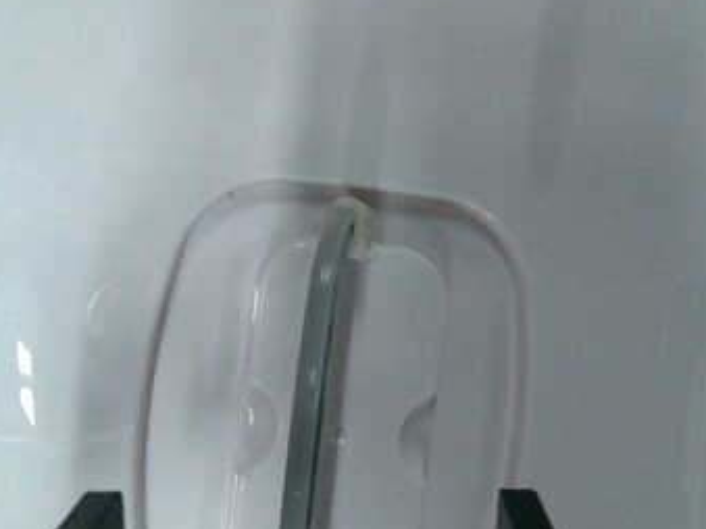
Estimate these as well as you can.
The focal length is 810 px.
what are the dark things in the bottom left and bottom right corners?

Those look like the tips of the gripper's two black fingers.

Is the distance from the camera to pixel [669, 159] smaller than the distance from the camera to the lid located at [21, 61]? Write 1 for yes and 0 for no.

0

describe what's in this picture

A clear, rounded rectangular plastic piece that looks like a lid, with a long grey-green strip running along its middle, sits on a glossy white surface between two dark gripper fingertips.

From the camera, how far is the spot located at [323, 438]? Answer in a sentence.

The depth at the spot located at [323, 438] is 20.7cm.

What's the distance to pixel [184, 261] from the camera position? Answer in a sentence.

Pixel [184, 261] has a depth from the camera of 19.7cm.

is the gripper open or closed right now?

It's open, with the two jaws well apart.

